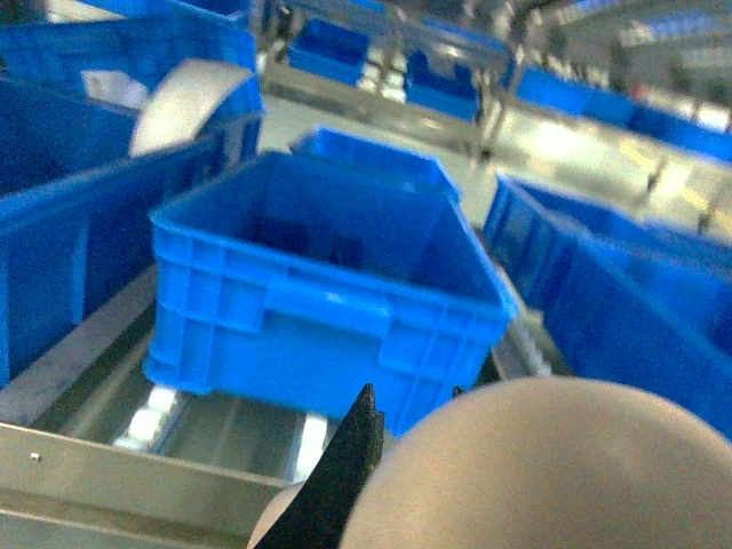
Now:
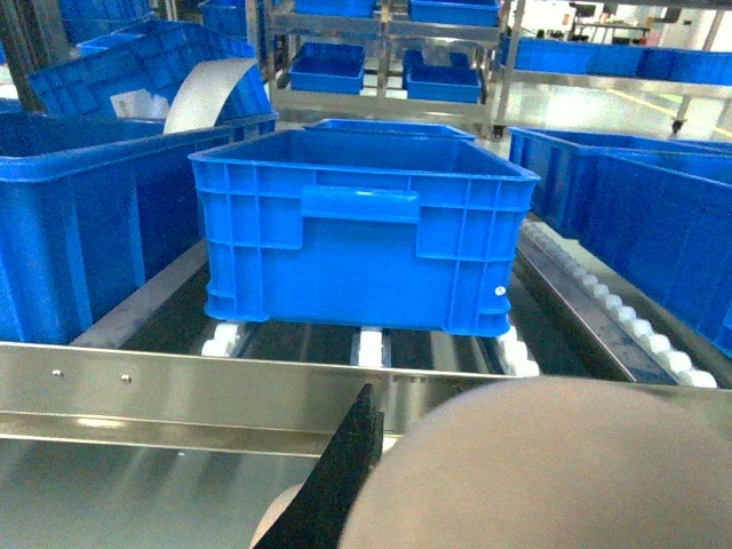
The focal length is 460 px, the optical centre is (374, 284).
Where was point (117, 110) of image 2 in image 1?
[89, 87]
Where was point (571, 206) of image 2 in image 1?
[542, 278]
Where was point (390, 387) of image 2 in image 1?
hidden
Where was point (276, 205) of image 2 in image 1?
[239, 285]
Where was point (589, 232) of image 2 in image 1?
[554, 313]
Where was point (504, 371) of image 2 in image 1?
hidden
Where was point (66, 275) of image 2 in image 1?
out of view
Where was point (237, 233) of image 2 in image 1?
[191, 304]
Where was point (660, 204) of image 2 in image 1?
[624, 319]
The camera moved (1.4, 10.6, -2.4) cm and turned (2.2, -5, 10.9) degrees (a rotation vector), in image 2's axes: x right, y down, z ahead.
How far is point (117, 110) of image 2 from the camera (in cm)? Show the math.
In image 1: (89, 87)
Lens distortion: small
With the camera's turn undone = (89, 87) rotated by (-2.2, 5, -10.9) degrees = (117, 167)
Shift in y = 167 - 110 = 57 px
Pixels from centre = 167 - 284 = -117 px
Depth = (focal length * move down - pixels from centre * move ahead) / shift = (460 * 10.6 - (-117) * (-2.4)) / 57 = (4876 - 280.8) / 57 = 4595.2 / 57 = 80.6 cm
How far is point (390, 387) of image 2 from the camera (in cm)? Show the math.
In image 1: hidden, so can't triangulate
Estimated depth ~ 36.9 cm
